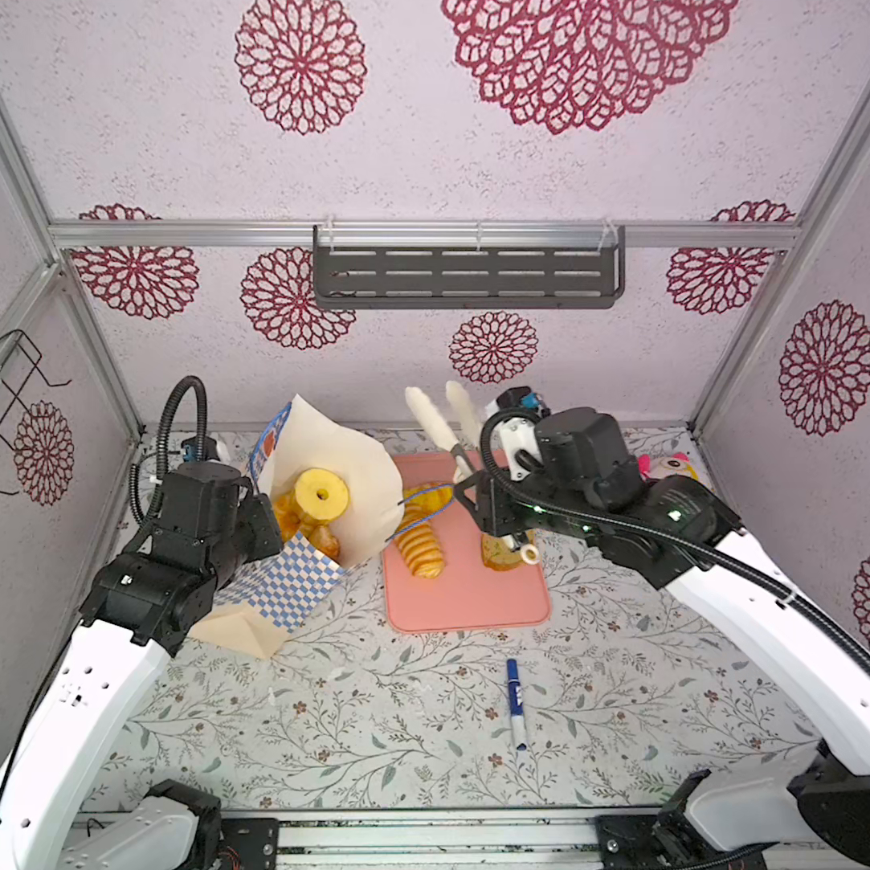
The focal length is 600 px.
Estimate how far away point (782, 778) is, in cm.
51.7
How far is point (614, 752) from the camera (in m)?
0.84
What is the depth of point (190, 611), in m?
0.50
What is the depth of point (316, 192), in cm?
91.7
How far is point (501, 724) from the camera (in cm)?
86.0
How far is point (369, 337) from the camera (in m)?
1.13
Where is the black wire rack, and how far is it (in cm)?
(0, 375), 80.1 cm
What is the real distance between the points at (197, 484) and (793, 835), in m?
0.61
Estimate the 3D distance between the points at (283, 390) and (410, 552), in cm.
44.9
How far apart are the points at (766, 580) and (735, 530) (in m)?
0.04
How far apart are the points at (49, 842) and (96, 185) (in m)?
0.88
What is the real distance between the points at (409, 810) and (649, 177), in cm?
97.4
